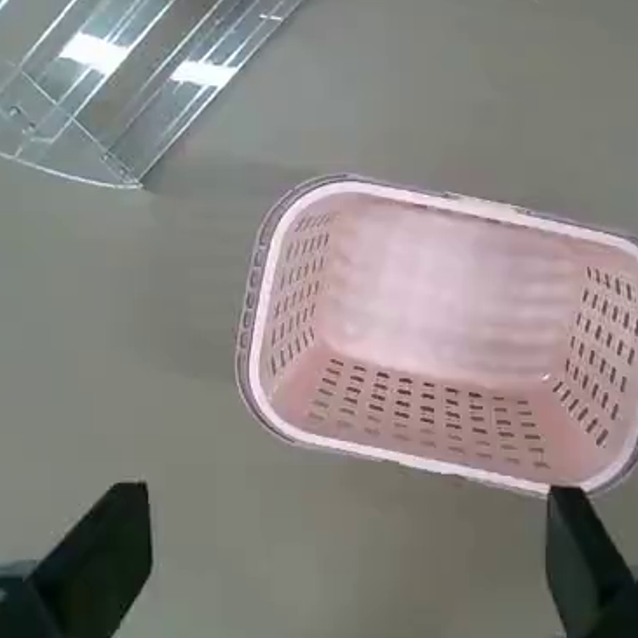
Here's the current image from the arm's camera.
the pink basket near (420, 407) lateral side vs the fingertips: right
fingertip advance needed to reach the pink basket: 420mm
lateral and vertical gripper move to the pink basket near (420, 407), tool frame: 29mm to the right, 116mm down
